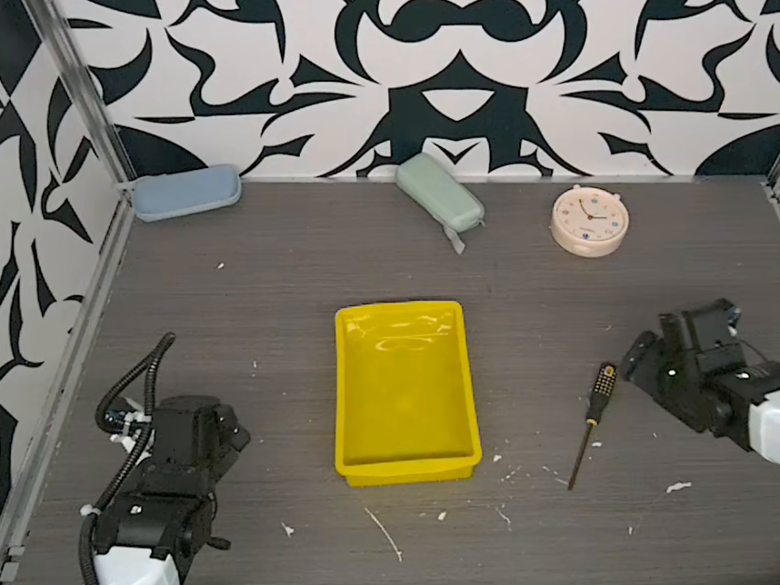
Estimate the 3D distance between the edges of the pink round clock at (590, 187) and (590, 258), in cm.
13.4
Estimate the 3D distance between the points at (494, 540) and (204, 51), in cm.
83.0
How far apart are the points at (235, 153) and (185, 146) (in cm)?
8.7
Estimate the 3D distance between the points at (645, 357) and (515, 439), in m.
0.22
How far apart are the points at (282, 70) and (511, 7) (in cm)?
37.6
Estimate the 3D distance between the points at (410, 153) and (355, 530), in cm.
64.4
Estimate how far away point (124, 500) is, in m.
0.60
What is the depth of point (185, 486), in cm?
63.6
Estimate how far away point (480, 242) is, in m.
1.15
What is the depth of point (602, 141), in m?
1.22
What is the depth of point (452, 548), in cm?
85.0
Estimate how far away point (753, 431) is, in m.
0.61
